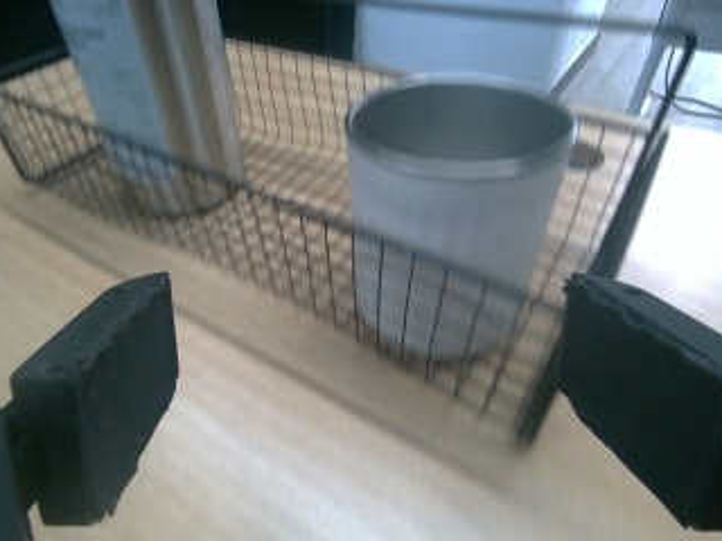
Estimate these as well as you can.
Tell me the distance between the camera and the tumbler at <138, 77>. Use metres. A rough figure will do. Format: JSON
Answer: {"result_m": 0.25}
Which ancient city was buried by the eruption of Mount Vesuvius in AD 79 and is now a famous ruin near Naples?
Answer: Pompeii
Give me the depth of the cup at <461, 179>. Use metres. A rough figure will do. Format: JSON
Answer: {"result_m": 0.17}
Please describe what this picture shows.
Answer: A slightly blurry close view of a dark wire basket on a light wood-grain surface, holding an open metal-rimmed cup and a tall metallic container, with dark gripper fingers at both sides.
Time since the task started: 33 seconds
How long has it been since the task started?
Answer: 33 seconds
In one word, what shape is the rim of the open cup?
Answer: Round
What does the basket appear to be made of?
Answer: Dark metal wire
